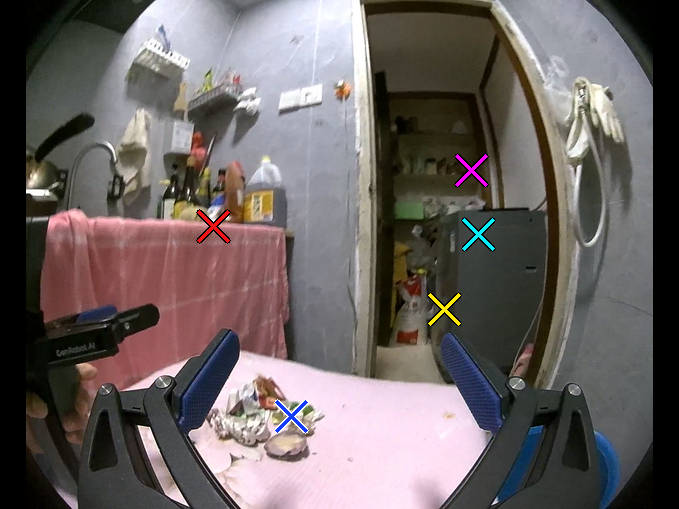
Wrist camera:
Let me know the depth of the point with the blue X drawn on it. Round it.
22 cm
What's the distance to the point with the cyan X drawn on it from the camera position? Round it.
92 cm
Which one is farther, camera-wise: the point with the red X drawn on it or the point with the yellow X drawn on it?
the point with the yellow X drawn on it
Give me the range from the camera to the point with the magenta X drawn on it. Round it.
168 cm
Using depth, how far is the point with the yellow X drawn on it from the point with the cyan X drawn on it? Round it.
45 cm
